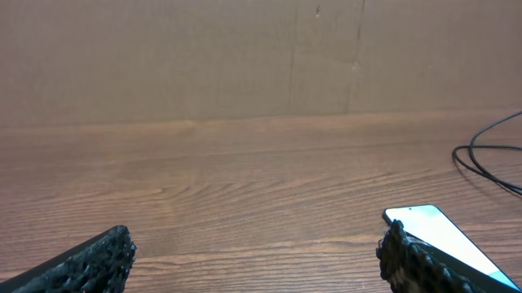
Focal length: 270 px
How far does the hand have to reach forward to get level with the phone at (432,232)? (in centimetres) I'd say 16.6 cm.
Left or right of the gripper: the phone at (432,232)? Right, I think.
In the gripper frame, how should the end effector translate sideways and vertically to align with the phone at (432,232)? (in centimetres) Move the gripper 20.4 cm right and 15.7 cm down.
